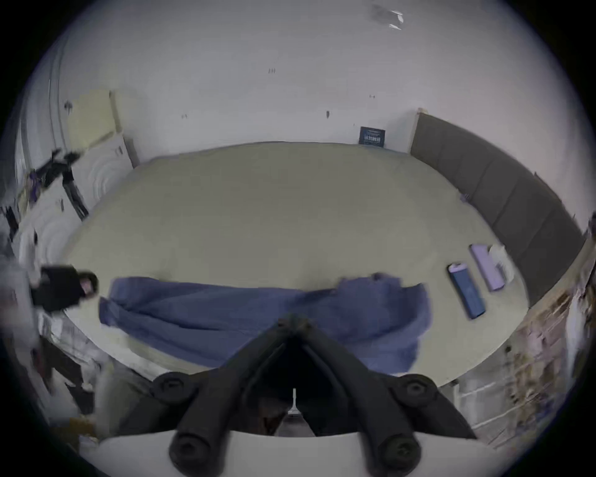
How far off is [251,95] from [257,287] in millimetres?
1100

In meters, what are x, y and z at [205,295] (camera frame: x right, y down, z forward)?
(-0.169, 0.103, 0.284)

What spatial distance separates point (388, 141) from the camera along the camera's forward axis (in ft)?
3.209

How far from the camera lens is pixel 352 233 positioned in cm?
40.8

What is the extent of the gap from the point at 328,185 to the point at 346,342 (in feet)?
1.586

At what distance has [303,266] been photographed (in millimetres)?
345

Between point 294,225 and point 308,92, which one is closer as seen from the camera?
point 294,225

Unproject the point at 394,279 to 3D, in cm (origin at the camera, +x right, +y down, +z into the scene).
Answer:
(16.9, 7.0, 27.5)

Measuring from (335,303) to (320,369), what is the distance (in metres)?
0.194

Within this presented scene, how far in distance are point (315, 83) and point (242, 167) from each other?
693 mm

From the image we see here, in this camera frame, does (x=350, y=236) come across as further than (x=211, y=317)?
Yes

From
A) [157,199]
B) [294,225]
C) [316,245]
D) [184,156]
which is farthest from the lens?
[184,156]

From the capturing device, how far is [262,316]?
0.260 metres

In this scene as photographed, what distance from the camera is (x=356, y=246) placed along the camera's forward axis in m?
0.380

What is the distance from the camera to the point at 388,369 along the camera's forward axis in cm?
17.8

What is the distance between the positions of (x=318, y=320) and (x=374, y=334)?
3.17 inches

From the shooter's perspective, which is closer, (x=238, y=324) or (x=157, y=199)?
(x=238, y=324)

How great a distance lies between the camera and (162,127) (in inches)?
34.80

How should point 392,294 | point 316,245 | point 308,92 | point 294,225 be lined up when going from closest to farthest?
point 392,294 < point 316,245 < point 294,225 < point 308,92

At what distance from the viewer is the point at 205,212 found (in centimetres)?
47.5

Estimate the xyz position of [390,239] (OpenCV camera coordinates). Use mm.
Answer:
(227, 1, 393)

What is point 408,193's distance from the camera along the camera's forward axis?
1.759 feet

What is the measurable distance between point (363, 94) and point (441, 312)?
115.9 centimetres
